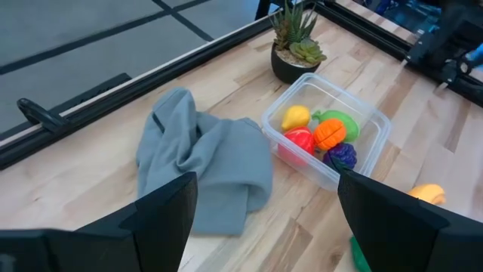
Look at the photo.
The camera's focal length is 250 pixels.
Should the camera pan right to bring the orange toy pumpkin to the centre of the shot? Yes
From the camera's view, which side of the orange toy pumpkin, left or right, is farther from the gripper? Right
